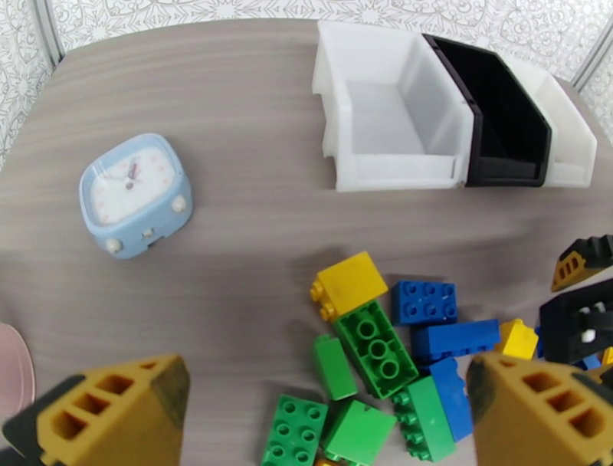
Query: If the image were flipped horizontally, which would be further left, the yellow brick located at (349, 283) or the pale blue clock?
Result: the yellow brick
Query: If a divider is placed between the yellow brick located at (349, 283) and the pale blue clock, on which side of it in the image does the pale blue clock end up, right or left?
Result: left
